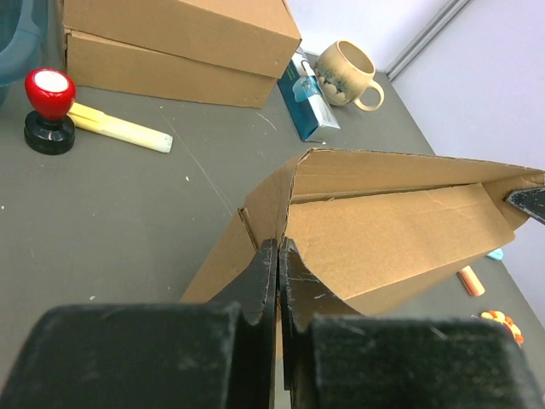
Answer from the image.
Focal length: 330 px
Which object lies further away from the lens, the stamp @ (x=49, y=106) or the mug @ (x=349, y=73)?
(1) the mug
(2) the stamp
1
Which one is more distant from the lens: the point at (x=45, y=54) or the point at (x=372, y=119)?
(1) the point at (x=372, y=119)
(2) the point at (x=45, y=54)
1
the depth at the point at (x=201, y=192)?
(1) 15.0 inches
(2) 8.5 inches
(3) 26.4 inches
1
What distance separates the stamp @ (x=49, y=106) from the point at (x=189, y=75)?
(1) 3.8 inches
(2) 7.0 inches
2
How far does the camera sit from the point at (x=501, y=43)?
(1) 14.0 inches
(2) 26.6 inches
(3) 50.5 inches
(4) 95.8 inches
2
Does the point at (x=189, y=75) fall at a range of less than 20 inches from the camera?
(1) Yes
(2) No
1
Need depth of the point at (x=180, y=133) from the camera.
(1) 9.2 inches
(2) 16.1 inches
2
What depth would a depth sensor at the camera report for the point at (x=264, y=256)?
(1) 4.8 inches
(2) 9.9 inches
1
